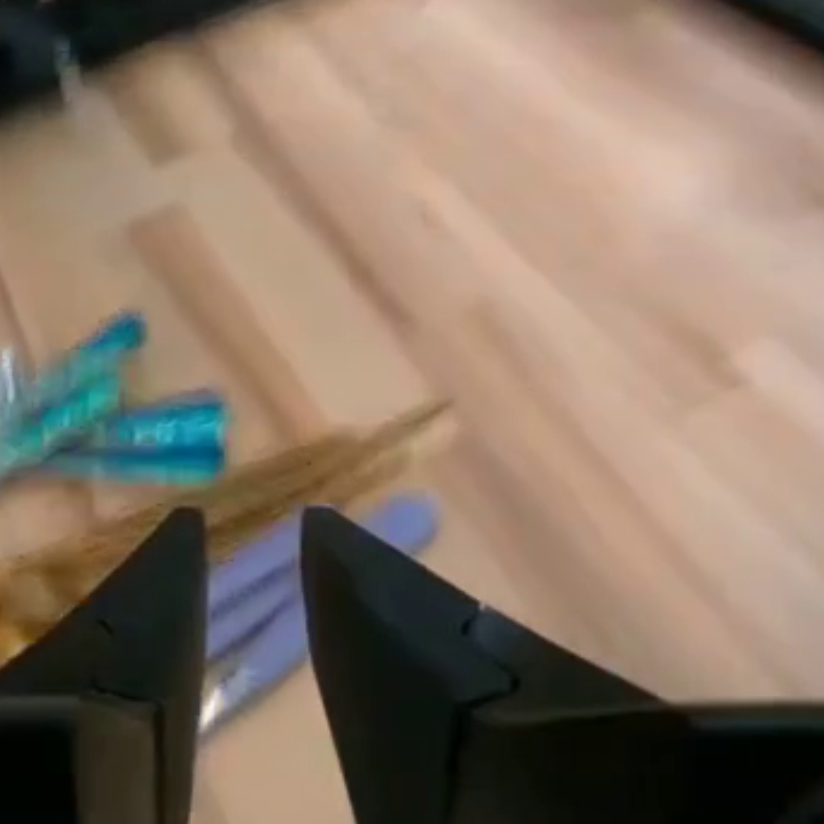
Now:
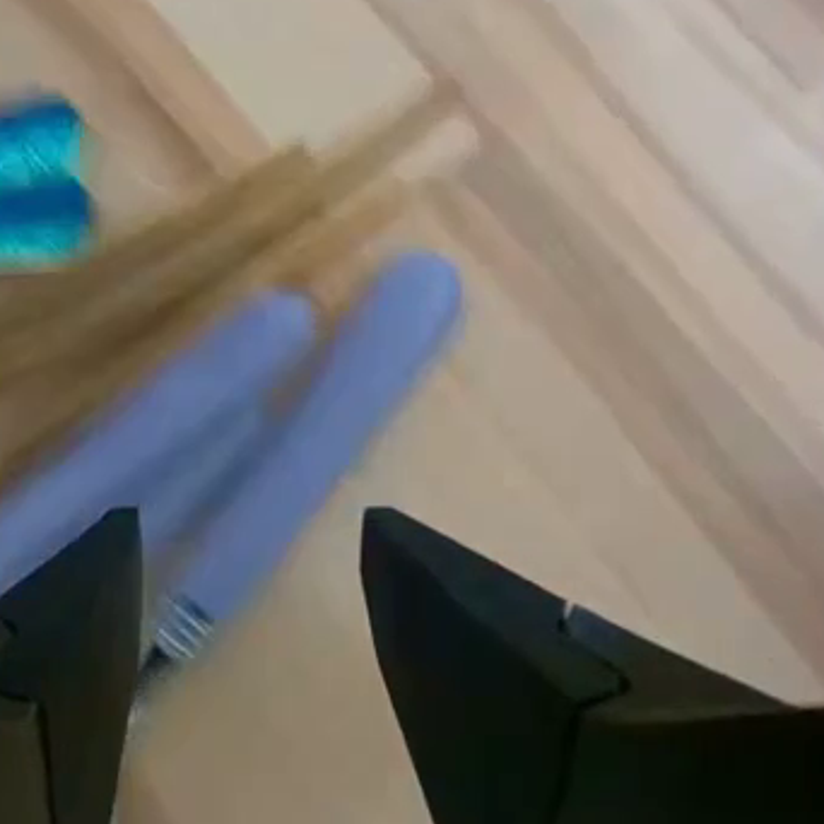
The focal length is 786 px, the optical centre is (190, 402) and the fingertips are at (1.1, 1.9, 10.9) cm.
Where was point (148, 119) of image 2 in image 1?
[266, 410]
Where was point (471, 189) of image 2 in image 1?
[453, 458]
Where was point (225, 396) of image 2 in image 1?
[281, 562]
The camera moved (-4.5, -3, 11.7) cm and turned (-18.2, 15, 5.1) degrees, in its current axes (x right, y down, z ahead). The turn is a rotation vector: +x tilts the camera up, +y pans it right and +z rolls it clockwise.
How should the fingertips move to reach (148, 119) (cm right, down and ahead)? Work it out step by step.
Match in image 1: (266, 410)
Lens distortion: small
Corrected for the turn = (266, 410) rotated by (18.2, -15, -5.1) degrees = (45, 152)
Parallax in x = 45 - 148 = -103 px
Pixels from centre = 45 - 190 = -145 px
Depth = (focal length * move right - pixels from centre * move ahead) / parallax = (786 * (-4.5) - (-145) * 11.7) / (-103) = (-3537 - (-1696.5)) / (-103) = -1840.5 / (-103) = 17.9 cm
Right of the camera = (x - centre x) * depth / focal length = (148 - 190) * 17.9 / 786 = -1.0 cm
Down from the camera = (y - centre y) * depth / focal length = (119 - 402) * 17.9 / 786 = -6.4 cm
Offset = (right, down, depth) - fingertips = (-1.0, -6.4, 17.9) - (1.1, 1.9, 10.9) = (-2.1, -8.3, 7.0) cm
Between the fingers? no
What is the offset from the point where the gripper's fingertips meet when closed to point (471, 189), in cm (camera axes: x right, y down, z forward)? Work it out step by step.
Match in image 1: (453, 458)
Lens distortion: small
Corrected for the turn = (453, 458) rotated by (18.2, -15, -5.1) degrees = (234, 192)
Parallax in x = 234 - 471 = -237 px
Pixels from centre = 234 - 190 = 44 px
Depth = (focal length * move right - pixels from centre * move ahead) / parallax = (786 * (-4.5) - 44 * 11.7) / (-237) = (-3537 - 514.8) / (-237) = -4051.8 / (-237) = 17.1 cm
Right of the camera = (x - centre x) * depth / focal length = (471 - 190) * 17.1 / 786 = 6.1 cm
Down from the camera = (y - centre y) * depth / focal length = (189 - 402) * 17.1 / 786 = -4.6 cm
Offset = (right, down, depth) - fingertips = (6.1, -4.6, 17.1) - (1.1, 1.9, 10.9) = (5.0, -6.5, 6.2) cm
Between the fingers? no
